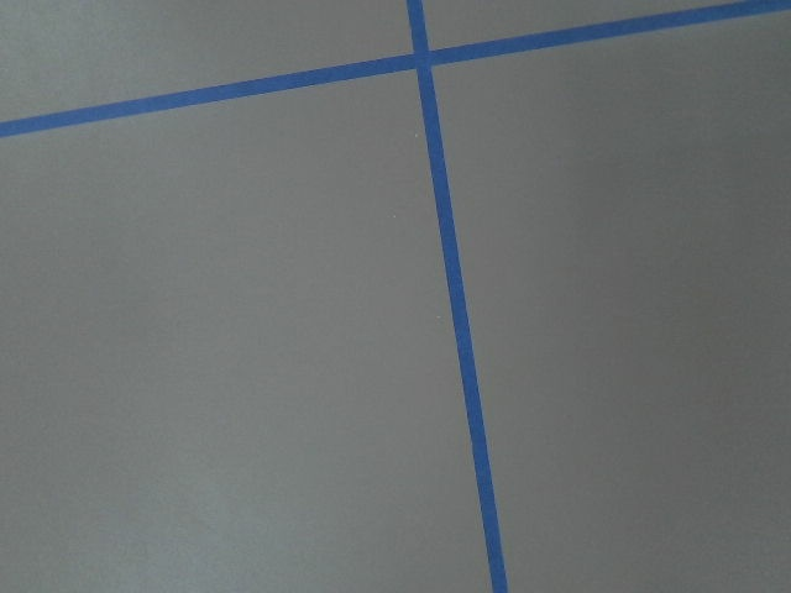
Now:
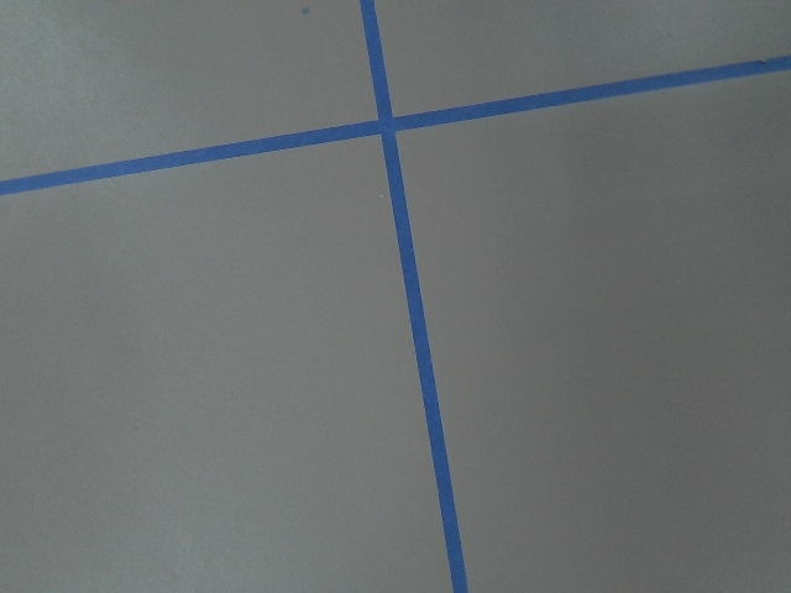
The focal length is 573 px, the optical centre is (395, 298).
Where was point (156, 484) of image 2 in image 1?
[183, 434]
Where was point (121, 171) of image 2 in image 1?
[143, 108]
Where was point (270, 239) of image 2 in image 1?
[298, 181]
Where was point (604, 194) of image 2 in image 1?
[654, 134]
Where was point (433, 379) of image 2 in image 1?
[468, 329]
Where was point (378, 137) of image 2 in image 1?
[414, 72]
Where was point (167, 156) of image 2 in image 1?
[190, 92]
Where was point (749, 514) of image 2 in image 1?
out of view
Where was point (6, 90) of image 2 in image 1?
[21, 23]
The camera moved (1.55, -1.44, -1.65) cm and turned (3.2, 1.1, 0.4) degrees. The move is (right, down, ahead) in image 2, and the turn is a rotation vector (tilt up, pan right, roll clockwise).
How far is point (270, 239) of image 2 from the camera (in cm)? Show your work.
Same point in image 1: (298, 181)
Lens distortion: small
Corrected for the turn = (298, 181) rotated by (-3.2, -1.1, -0.4) degrees = (287, 214)
Shift in y = 214 - 239 = -25 px
Pixels from centre = 214 - 298 = -84 px
Depth = (focal length * move down - pixels from centre * move ahead) / shift = (573 * (-1.44) - (-84) * (-1.65)) / (-25) = (-825.12 - 138.6) / (-25) = -963.72 / (-25) = 38.5 cm
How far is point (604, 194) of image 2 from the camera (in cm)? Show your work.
Same point in image 1: (654, 134)
Lens distortion: small
Corrected for the turn = (654, 134) rotated by (-3.2, -1.1, -0.4) degrees = (636, 168)
Shift in x = 636 - 604 = 32 px
Pixels from centre = 636 - 395 = 241 px
Depth = (focal length * move right - pixels from centre * move ahead) / shift = (573 * 1.55 - 241 * (-1.65)) / 32 = (888.15 - (-397.65)) / 32 = 1285.8 / 32 = 40.2 cm
